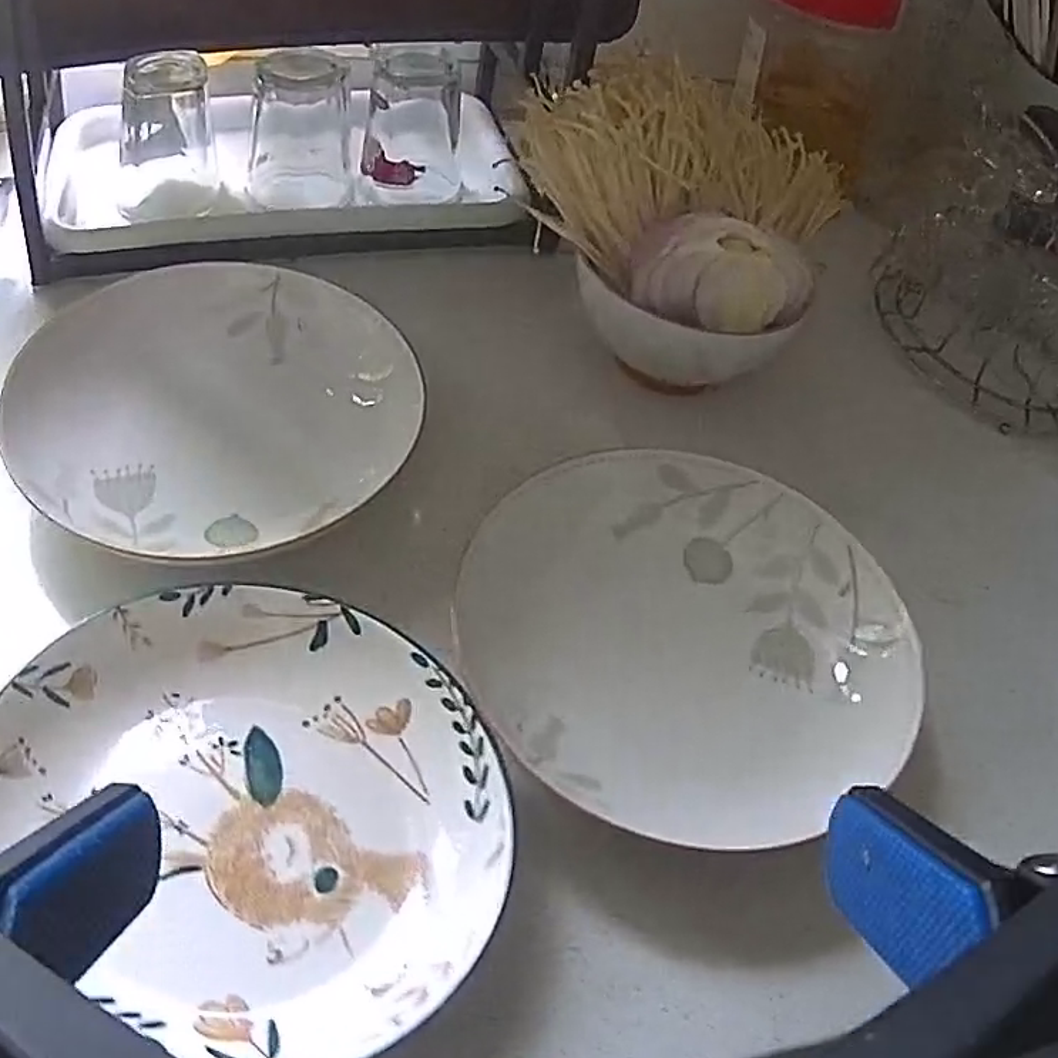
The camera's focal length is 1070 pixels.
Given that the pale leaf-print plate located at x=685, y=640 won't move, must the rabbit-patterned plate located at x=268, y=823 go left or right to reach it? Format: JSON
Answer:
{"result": "right"}
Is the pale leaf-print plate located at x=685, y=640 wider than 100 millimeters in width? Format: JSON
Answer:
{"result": true}
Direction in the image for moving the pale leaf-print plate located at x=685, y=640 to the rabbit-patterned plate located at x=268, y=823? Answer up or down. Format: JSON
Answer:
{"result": "down"}
